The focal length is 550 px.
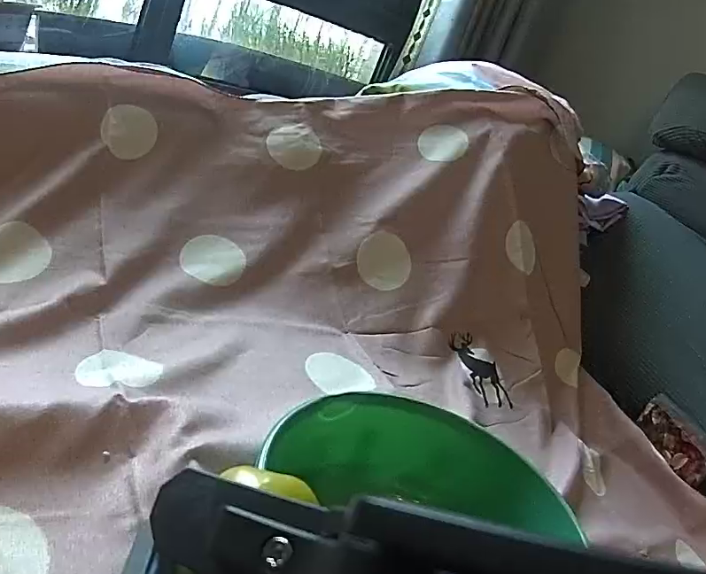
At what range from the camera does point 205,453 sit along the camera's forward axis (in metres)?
0.297

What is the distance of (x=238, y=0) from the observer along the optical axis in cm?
119.6

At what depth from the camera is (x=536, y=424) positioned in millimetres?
581

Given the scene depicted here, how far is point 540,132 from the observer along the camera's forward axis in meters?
0.715

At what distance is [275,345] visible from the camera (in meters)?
0.494

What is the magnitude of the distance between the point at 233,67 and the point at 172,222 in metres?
0.946

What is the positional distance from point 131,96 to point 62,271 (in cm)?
23.7

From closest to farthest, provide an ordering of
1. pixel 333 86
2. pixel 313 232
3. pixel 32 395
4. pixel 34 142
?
pixel 32 395 < pixel 34 142 < pixel 313 232 < pixel 333 86

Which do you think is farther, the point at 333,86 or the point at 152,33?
the point at 333,86

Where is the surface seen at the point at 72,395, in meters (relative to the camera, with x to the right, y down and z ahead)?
(-0.173, 0.063, 0.299)

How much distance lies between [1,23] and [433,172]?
3.386 feet

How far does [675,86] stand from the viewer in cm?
99.9

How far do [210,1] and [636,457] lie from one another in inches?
49.21

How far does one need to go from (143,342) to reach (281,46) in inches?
46.08

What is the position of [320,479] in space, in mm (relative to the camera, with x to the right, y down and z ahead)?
(-19, 122, 330)

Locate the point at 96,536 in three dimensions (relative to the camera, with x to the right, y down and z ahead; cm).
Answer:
(-13.5, 12.9, 24.2)

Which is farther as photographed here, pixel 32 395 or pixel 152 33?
pixel 152 33

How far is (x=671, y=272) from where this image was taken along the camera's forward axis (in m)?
0.774

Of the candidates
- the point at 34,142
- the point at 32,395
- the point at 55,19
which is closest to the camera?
the point at 32,395

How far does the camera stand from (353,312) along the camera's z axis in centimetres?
59.0

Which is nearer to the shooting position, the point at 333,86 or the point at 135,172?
the point at 135,172

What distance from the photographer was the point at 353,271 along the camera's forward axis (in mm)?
615

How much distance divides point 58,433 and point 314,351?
0.270m
